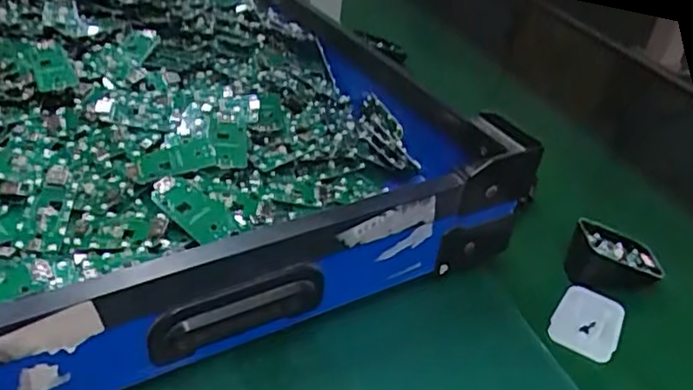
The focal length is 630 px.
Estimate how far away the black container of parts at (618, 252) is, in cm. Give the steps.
Endpoints: (568, 245), (663, 276)
Real size ≈ 7.9 cm
Size in pixels = √((663 - 568)² + (276 - 245)²) = 100 px
Distance = focal length · real size / size in pixels = 630 · 7.9 / 100 = 49.8 cm
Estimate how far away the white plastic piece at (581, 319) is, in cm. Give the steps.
Endpoints: (554, 310), (619, 341)
Real size ≈ 5.3 cm
Size in pixels = √((619 - 554)² + (341 - 310)²) = 72 px
Distance = focal length · real size / size in pixels = 630 · 5.3 / 72 = 46.4 cm
